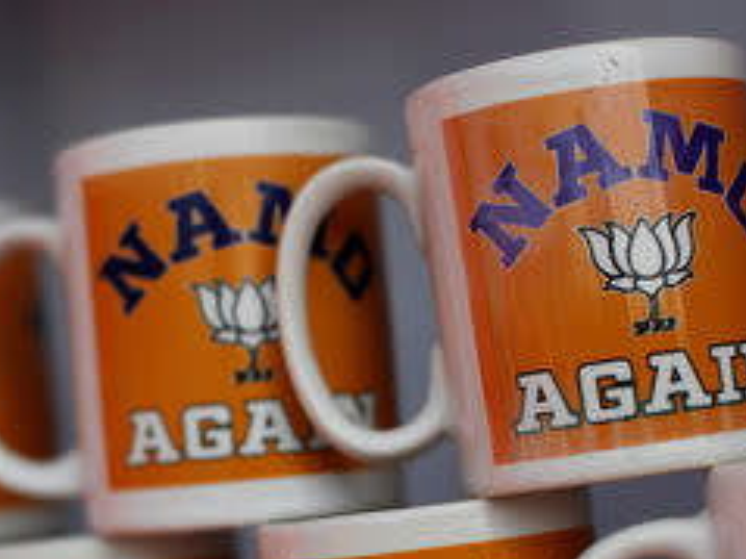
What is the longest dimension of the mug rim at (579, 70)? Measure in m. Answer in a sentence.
It measures roughly 0.079 metres.
